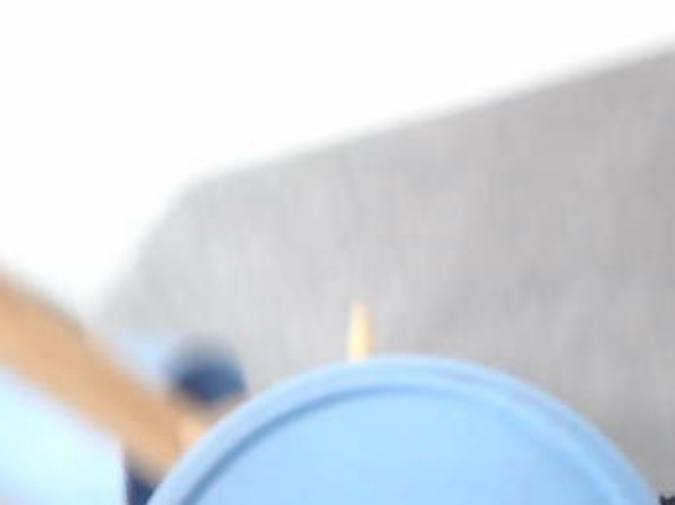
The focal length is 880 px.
camera depth of the point at (x=211, y=69)	1000 millimeters.
the point at (x=129, y=227) range from camera	1426 millimeters.
the point at (x=235, y=73)-the point at (x=387, y=260) closer to camera	The point at (x=387, y=260).
front-most of the point at (x=160, y=330), the point at (x=568, y=346)	The point at (x=568, y=346).
distance from camera to the point at (x=445, y=92)	844 millimeters.
